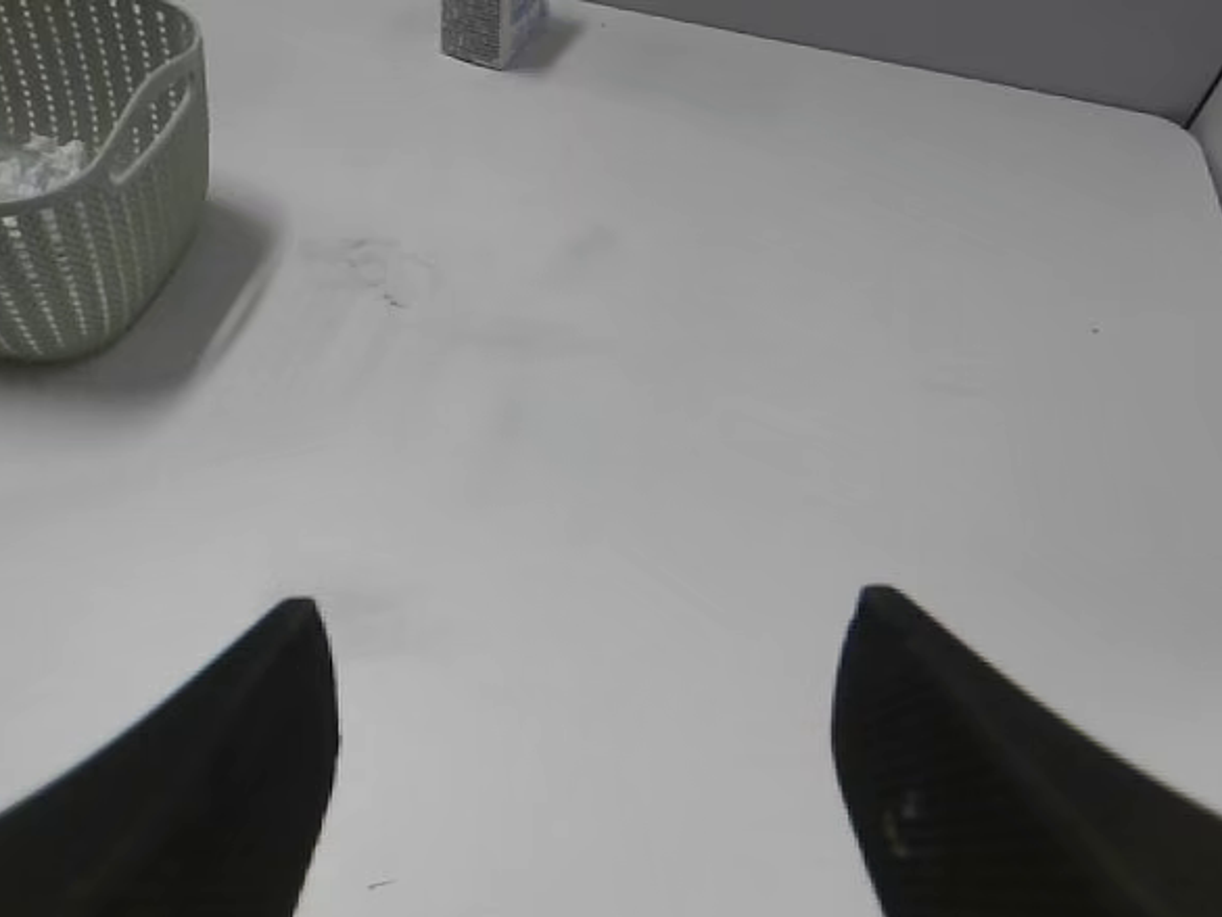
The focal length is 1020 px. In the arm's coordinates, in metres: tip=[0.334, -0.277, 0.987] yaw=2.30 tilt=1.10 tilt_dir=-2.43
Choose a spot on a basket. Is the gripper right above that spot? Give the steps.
Basket: pixel (55, 207)
Spot straight below the gripper: below the image
Error right in the image ≈ -0.171 m
Error up in the image ≈ 0.228 m
Image right, in the arm's axes = (cos(yaw), sin(yaw)) = (cos(2.30), sin(2.30)) = (-0.666, 0.746)
Image up, in the arm's axes = (-sin(yaw), cos(yaw)) = (-0.746, -0.666)
Move = error right × image right + error up × image up = -0.171 × (-0.666, 0.746) + 0.228 × (-0.746, -0.666) = (-0.056, -0.279) m
New position = tip + move = (0.334, -0.277) + (-0.056, -0.279) = (0.278, -0.556) m
Distance to move = √((-0.056)² + (-0.279)²) = 0.285 m
Lined up (within 0.02 m)? 0.285 ≥ 0.02, so no
